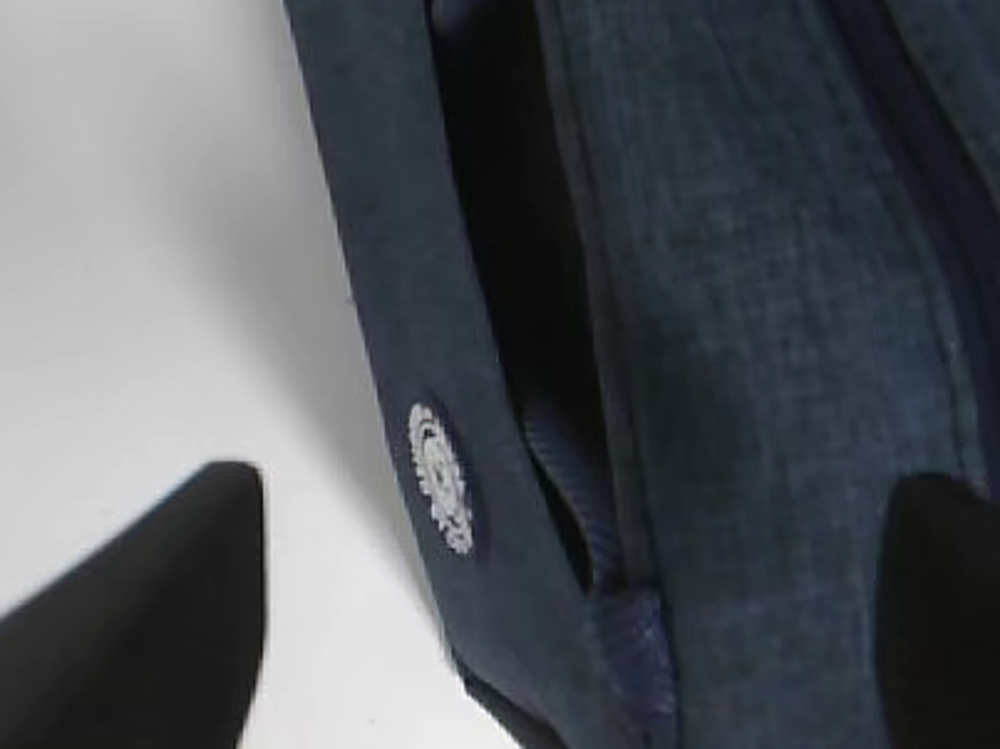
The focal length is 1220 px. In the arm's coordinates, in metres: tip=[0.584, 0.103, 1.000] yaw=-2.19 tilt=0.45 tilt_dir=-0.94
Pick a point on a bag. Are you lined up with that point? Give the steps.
Bag: pixel (802, 117)
Going straight down, the gripper lands at: (520, 479)
Gap right in the image ≈ 0.027 m
Gap up in the image ≈ 0.046 m
Image right, in the arm's axes = (cos(yaw), sin(yaw)) = (cos(-2.19), sin(-2.19)) = (-0.580, -0.814)
Image up, in the arm's axes = (-sin(yaw), cos(yaw)) = (0.814, -0.580)
Move = gap right * image right + gap up * image up = 0.027 * (-0.580, -0.814) + 0.046 * (0.814, -0.580) = (0.022, -0.049) m
Target = tip + move = (0.584, 0.103) + (0.022, -0.049) = (0.606, 0.054) m
Distance to move = sqrt(0.022^2 + (-0.049)^2) = 0.054 m
Lined up (within 0.02 m)? 0.054 >= 0.02, so no
